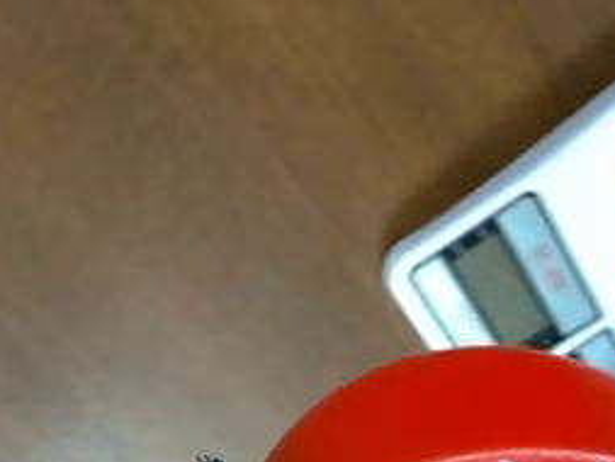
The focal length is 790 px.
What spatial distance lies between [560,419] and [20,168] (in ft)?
0.70

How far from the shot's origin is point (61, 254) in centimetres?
26.5

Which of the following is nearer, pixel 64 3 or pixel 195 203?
pixel 64 3

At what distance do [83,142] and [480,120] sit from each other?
145 millimetres

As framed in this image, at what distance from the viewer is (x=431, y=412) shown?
0.08 m

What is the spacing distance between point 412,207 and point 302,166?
4.8 cm

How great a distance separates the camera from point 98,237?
0.27 meters

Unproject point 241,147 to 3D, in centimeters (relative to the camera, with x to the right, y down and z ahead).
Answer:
(-2.3, -2.9, 27.4)

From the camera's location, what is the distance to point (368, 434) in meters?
0.08

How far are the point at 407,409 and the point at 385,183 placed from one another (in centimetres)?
21.7

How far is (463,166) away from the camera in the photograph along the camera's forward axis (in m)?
0.30

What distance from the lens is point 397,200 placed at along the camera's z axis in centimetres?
29.9

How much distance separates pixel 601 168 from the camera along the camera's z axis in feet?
0.97

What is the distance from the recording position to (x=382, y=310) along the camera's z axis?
0.31 m

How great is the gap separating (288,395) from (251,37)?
0.448 ft

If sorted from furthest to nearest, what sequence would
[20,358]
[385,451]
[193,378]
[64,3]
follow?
1. [193,378]
2. [20,358]
3. [64,3]
4. [385,451]

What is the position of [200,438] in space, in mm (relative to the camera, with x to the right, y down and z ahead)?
(-42, 80, 302)

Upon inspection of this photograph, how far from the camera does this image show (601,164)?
11.59 inches

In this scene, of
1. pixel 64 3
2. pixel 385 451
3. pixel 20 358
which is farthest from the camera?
pixel 20 358

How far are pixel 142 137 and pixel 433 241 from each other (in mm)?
110

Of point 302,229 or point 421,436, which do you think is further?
point 302,229

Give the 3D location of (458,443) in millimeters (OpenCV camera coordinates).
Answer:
(14, 20, 75)

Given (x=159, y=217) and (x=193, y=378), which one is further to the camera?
(x=193, y=378)
